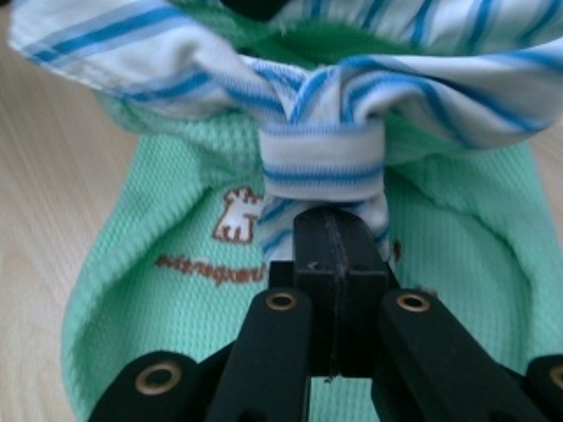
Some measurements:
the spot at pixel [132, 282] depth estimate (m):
0.139
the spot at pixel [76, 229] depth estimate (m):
0.158
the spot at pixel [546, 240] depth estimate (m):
0.130
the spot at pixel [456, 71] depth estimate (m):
0.073
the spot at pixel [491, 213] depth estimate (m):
0.134
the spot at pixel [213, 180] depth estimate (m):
0.149
